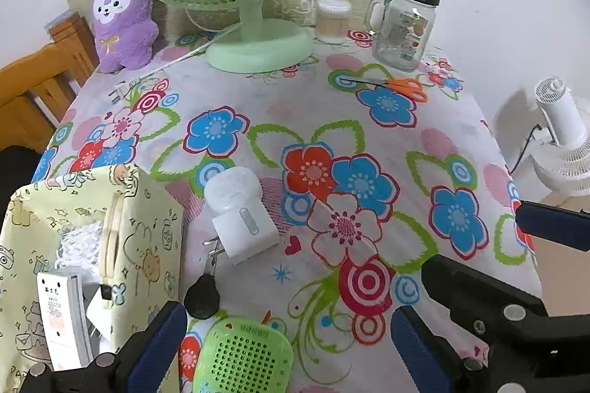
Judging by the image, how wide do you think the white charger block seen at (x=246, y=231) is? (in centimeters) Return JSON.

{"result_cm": 4.5}

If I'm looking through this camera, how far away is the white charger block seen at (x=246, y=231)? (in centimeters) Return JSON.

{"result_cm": 21.6}

